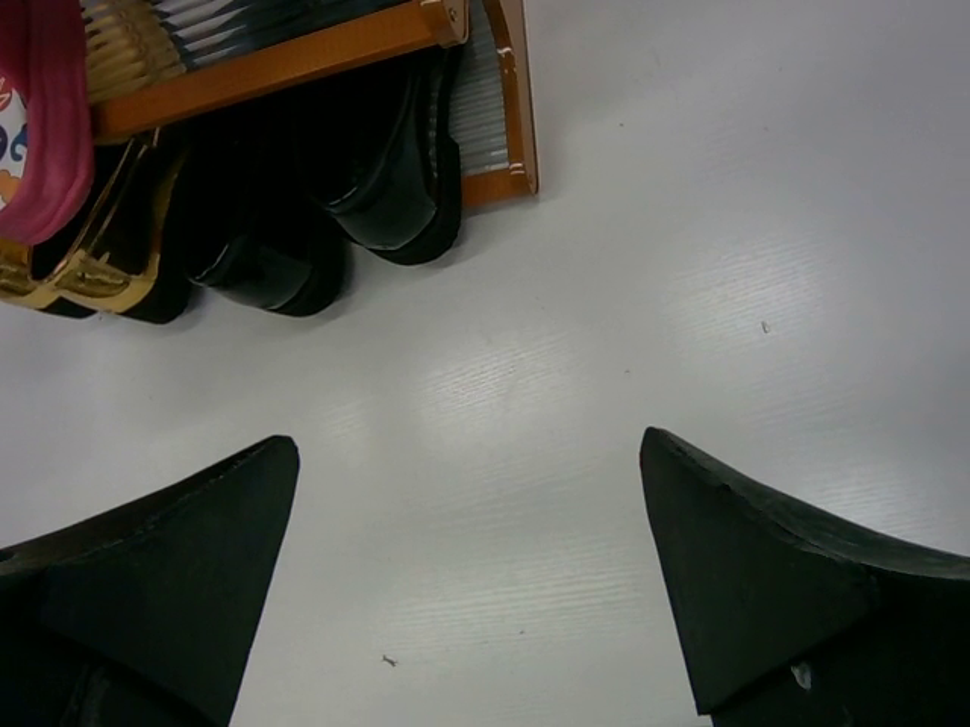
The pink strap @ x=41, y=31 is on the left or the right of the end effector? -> Relative to the end effector, the pink strap @ x=41, y=31 falls on the left.
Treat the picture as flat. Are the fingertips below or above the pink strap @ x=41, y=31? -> In the picture, the fingertips are below the pink strap @ x=41, y=31.
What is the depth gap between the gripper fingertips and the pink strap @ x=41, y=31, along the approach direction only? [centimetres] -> Counting only the direction the gripper points, the pink strap @ x=41, y=31 is ahead of the jaw tips by 28.1cm.
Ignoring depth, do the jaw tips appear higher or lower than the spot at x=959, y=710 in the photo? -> In the photo, the jaw tips appear higher than the spot at x=959, y=710.
